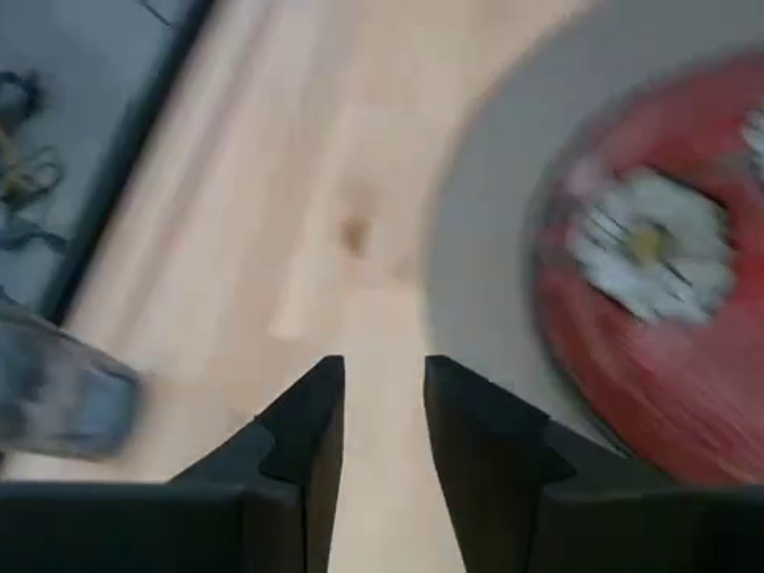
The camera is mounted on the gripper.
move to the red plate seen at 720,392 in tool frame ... Right: 0.13 m, down: 0.05 m, forward: 0.07 m
